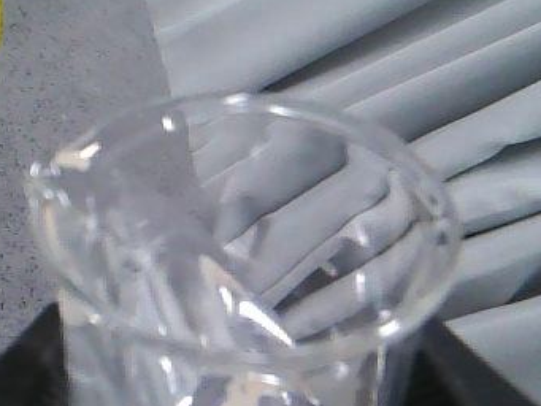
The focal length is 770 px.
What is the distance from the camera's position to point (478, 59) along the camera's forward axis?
1.955ft

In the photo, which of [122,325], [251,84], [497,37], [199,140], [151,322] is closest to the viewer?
[122,325]

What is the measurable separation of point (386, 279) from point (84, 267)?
0.078 metres

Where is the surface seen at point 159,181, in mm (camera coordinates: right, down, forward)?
(-15, -3, 104)

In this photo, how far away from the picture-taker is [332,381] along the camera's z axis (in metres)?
0.086

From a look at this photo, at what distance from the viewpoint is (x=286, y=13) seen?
0.685 metres

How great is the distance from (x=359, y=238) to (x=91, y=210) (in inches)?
2.20

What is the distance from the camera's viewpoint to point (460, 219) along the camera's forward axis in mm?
570

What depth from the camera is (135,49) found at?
67.5 cm

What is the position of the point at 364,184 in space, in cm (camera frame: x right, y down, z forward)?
(1.3, -0.3, 11.1)

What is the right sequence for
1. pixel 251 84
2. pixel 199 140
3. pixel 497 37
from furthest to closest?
1. pixel 251 84
2. pixel 497 37
3. pixel 199 140

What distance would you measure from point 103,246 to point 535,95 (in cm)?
52.9

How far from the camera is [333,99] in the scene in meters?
0.648

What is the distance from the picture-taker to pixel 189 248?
14.5 cm

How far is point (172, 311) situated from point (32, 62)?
40.0 centimetres

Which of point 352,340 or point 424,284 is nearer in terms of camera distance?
point 352,340

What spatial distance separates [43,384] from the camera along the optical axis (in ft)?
0.301

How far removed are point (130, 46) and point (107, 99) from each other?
0.101 m

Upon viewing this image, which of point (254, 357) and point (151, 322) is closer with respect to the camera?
point (254, 357)

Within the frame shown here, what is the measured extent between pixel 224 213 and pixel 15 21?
1.314 ft

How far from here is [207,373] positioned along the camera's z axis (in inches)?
3.30

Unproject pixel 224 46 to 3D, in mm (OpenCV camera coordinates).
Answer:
(-42, -144, 706)

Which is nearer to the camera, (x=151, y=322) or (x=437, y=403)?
(x=437, y=403)
